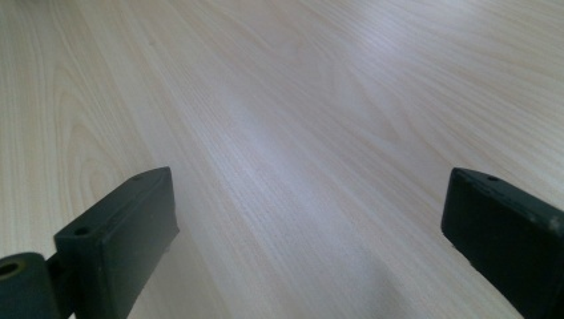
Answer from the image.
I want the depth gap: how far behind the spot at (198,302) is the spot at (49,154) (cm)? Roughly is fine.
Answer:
It's 6 cm farther away.
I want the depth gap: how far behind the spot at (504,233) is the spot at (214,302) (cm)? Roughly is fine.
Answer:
It's 6 cm farther away.
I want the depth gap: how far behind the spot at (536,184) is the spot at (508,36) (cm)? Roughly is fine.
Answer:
It's 7 cm farther away.
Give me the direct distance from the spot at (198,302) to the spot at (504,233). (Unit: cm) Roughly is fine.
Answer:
12 cm
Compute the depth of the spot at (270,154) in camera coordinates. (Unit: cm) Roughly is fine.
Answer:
It's 17 cm away.
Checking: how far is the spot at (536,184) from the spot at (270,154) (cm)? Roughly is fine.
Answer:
Around 14 cm.
